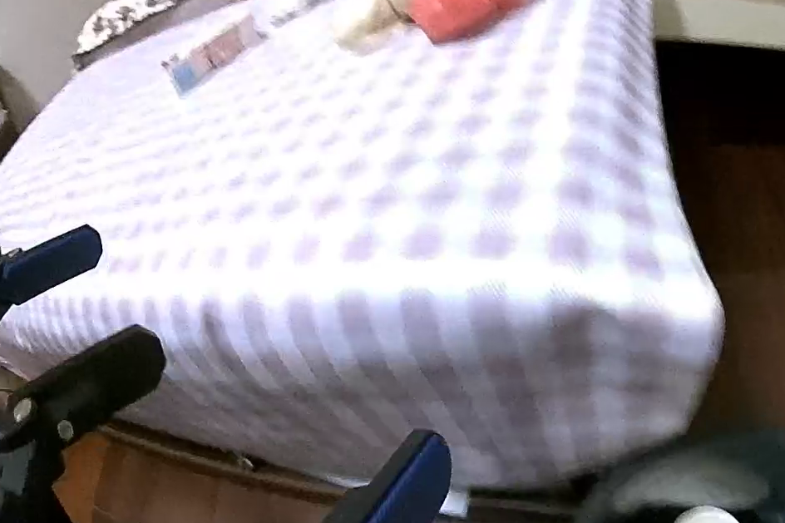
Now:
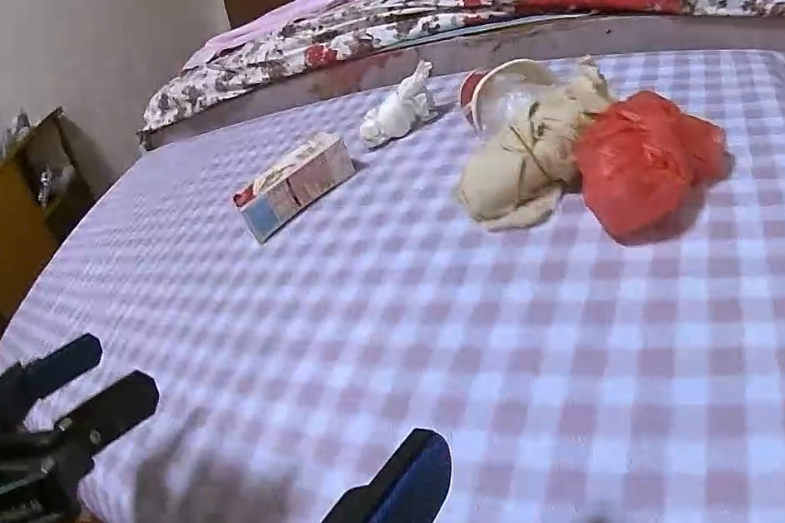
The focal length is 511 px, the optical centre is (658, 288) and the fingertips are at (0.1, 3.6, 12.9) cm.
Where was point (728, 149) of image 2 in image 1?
out of view
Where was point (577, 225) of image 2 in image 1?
[412, 42]
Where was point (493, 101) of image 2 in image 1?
out of view
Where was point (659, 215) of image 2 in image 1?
[466, 23]
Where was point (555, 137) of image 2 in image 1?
out of view
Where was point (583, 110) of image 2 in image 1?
out of view
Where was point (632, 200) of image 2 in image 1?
[447, 13]
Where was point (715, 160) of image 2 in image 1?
out of view
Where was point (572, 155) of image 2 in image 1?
out of view
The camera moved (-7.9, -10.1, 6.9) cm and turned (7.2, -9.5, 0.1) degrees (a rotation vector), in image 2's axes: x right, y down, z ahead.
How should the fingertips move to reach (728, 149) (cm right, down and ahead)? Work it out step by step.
In image 1: out of view, so can't triangulate
Depth by eye ≈ 33.0 cm
Right of the camera ≈ 4.6 cm
Down from the camera ≈ -9.3 cm
From the fingertips = (right, down, depth) − fingertips = (4.6, -9.3, 33.0) − (0.1, 3.6, 12.9) = (4.5, -12.9, 20.1) cm
Between the fingers? no
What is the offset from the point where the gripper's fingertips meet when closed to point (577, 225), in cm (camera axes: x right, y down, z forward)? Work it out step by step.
In image 1: (412, 42)
Lens distortion: too large to triangulate
Depth by eye ≈ 28.3 cm
Right of the camera = (x − centre x) × depth / focal length = (577 − 658) × 28.3 / 511 = -4.5 cm
Down from the camera = (y − centre y) × depth / focal length = (225 − 288) × 28.3 / 511 = -3.5 cm
From the fingertips = (right, down, depth) − fingertips = (-4.5, -3.5, 28.3) − (0.1, 3.6, 12.9) = (-4.6, -7.1, 15.4) cm
Between the fingers? no
